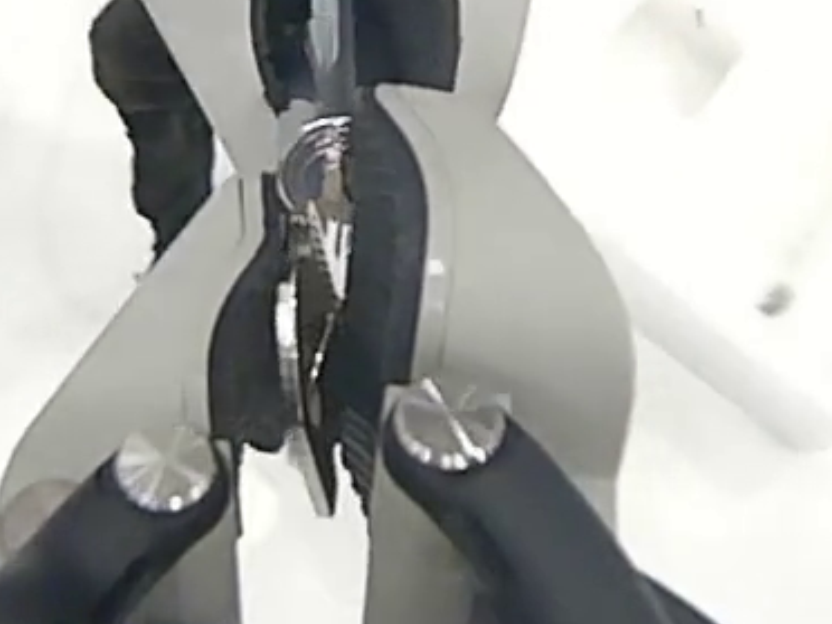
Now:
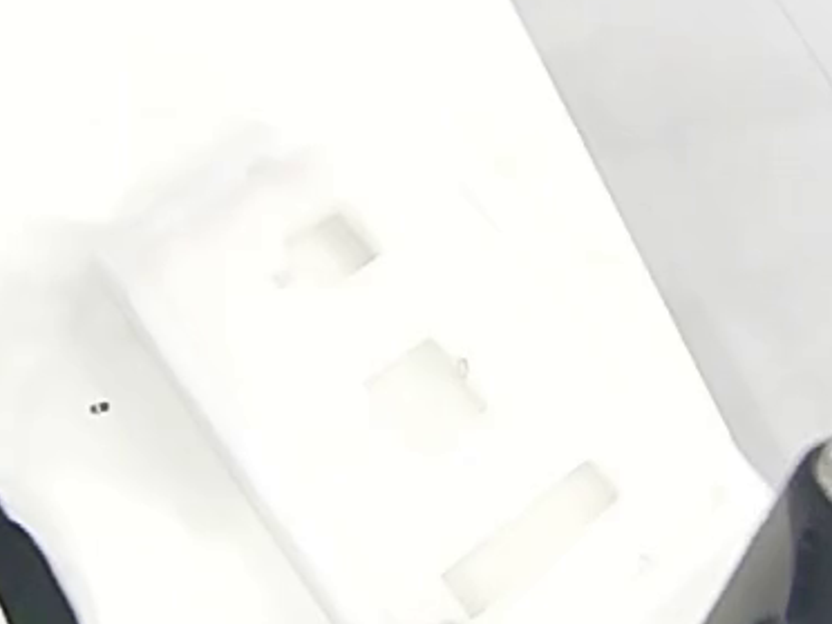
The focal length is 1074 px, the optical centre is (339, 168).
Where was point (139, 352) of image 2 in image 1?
hidden
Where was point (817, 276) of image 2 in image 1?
out of view
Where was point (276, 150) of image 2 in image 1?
out of view
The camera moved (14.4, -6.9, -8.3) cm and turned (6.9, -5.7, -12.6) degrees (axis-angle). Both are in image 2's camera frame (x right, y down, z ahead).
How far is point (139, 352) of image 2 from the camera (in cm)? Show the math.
In image 1: hidden, so can't triangulate
Depth by eye ≈ 56.0 cm
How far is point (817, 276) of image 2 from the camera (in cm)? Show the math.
In image 1: out of view, so can't triangulate
Depth by eye ≈ 124.5 cm
